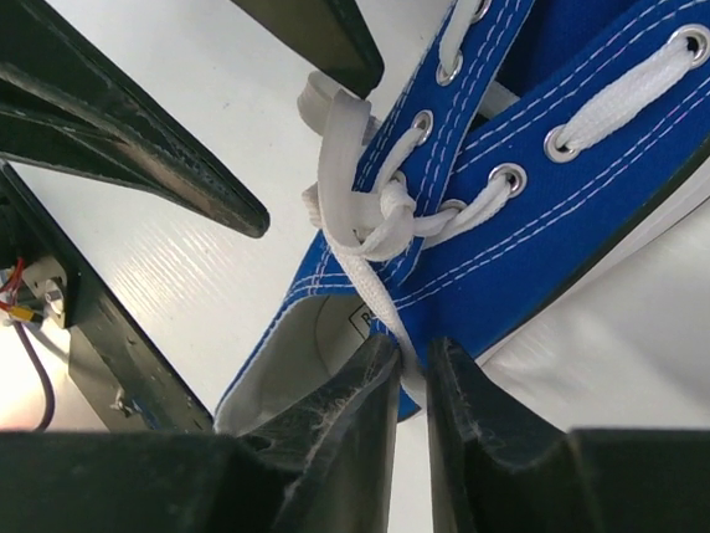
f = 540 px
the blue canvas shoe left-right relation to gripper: right
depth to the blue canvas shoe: 4.9 inches
